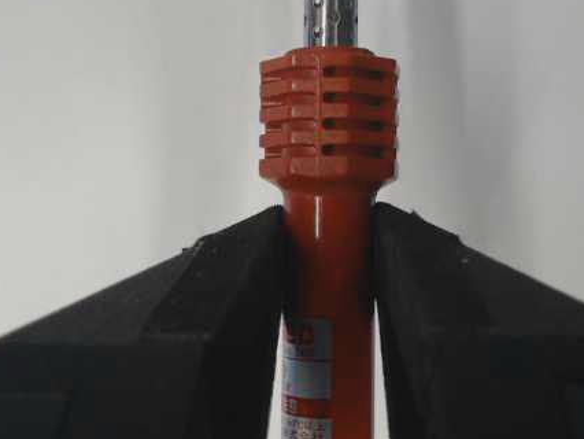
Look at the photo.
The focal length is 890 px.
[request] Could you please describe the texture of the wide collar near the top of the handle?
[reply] The collar has raised horizontal ribs with dark slots between them.
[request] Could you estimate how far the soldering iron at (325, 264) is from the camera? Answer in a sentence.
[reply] It's about 0.149 meters away.
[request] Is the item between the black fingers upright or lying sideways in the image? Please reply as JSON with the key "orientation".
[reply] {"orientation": "upright"}
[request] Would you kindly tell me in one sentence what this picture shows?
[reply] Two black gripper fingers are holding a tool with a red-orange handle and a shiny metal shaft against a plain pale background.
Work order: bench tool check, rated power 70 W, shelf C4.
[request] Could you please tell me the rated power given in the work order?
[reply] The rated power given is 70 W.
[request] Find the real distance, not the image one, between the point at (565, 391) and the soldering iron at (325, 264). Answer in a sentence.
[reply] It's about 0.076 meters.
